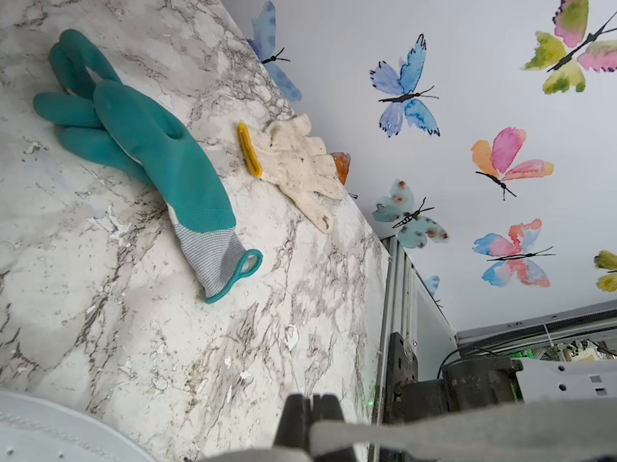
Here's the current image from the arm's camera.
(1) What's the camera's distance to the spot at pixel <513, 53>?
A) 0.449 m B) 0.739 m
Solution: A
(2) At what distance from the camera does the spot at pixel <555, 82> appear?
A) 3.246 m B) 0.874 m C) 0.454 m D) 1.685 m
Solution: C
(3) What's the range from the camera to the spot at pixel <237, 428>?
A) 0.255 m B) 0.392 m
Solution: A
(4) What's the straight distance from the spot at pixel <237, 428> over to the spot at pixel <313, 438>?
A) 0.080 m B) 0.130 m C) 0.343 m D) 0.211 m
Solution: D
